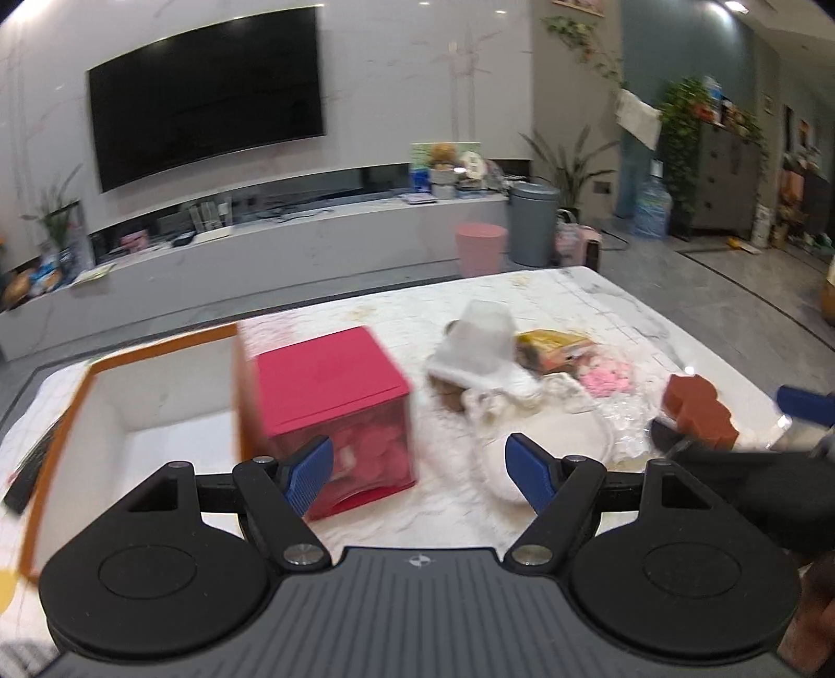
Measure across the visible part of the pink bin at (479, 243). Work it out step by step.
Physical size ≈ 19.3 cm
Edges: (458, 250), (504, 250)
Apparent size = 504 - 458 = 46 px
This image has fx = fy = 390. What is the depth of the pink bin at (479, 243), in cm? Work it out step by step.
Depth = focal length · physical size / apparent size = 390 · 19.3 / 46 = 163.6 cm
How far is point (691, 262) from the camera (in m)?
1.923
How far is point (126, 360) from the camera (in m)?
0.355
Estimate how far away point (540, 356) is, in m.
0.436
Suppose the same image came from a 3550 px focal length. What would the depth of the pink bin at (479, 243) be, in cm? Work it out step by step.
Depth = focal length · physical size / apparent size = 3550 · 19.3 / 46 = 1489.5 cm
